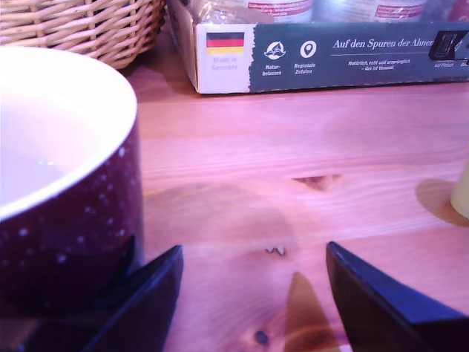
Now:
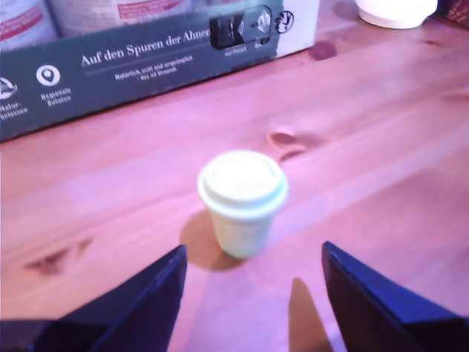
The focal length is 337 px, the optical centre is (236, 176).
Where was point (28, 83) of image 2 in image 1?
[293, 52]
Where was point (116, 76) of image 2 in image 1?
[350, 63]
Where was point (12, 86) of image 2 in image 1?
[283, 51]
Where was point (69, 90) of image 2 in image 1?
[314, 65]
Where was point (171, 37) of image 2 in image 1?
[403, 40]
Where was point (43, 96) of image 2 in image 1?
[296, 65]
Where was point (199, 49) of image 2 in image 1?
[418, 55]
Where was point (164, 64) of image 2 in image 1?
[387, 62]
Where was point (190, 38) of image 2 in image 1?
[416, 45]
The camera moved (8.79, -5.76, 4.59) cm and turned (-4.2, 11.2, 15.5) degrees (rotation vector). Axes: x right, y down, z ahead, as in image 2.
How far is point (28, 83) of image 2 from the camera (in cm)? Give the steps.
Same point in image 1: (293, 52)
Lens distortion: small
Corrected for the turn = (293, 52) rotated by (4.2, -11.2, -15.5) degrees = (189, 22)
Shift in x = 189 − 28 = 161 px
Pixels from centre = 189 − 236 = -47 px
Depth = (focal length × move right − pixels from centre × move ahead) ÷ shift = (337 × 8.79 − (-47) × 4.59) ÷ 161 = (2962.23 − (-215.73)) ÷ 161 = 3177.96 ÷ 161 = 19.7 cm
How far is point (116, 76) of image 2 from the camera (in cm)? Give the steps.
Same point in image 1: (350, 63)
Lens distortion: small
Corrected for the turn = (350, 63) rotated by (4.2, -11.2, -15.5) degrees = (247, 22)
Shift in x = 247 − 116 = 131 px
Pixels from centre = 247 − 236 = 11 px
Depth = (focal length × move right − pixels from centre × move ahead) ÷ shift = (337 × 8.79 − 11 × 4.59) ÷ 131 = (2962.23 − 50.49) ÷ 131 = 2911.74 ÷ 131 = 22.2 cm
